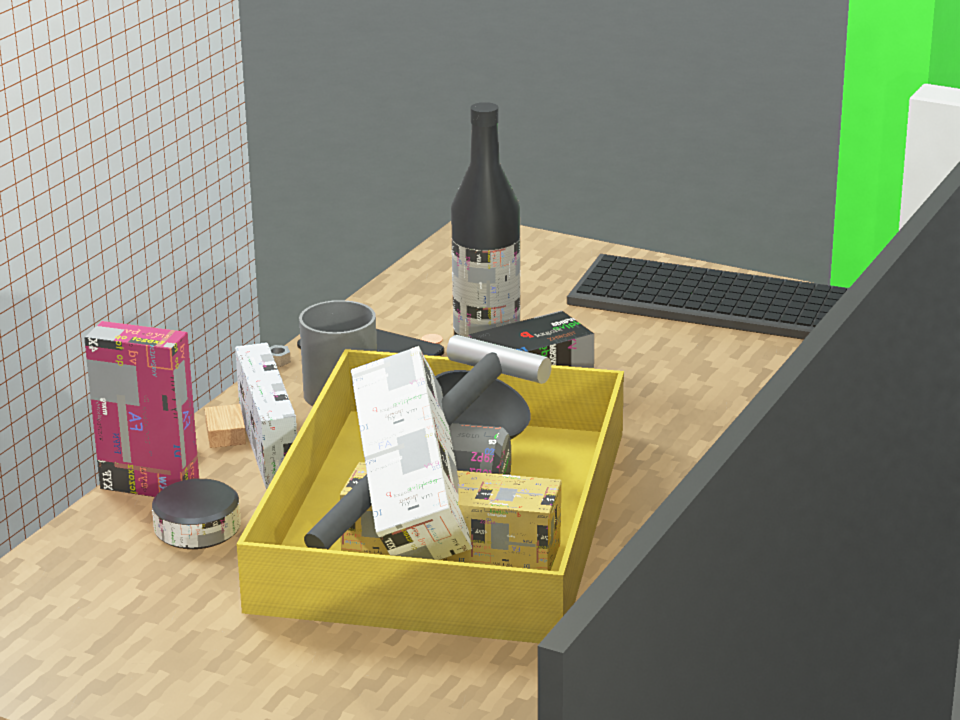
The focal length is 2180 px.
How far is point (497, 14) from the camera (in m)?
6.399
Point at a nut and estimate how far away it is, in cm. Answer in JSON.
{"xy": [280, 355], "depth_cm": 245.1}
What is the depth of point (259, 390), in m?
2.234
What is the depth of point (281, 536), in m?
2.109
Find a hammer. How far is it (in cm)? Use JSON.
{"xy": [452, 406], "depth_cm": 213.3}
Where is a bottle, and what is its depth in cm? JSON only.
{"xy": [485, 235], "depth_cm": 236.1}
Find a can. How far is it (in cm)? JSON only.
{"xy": [196, 513], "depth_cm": 210.3}
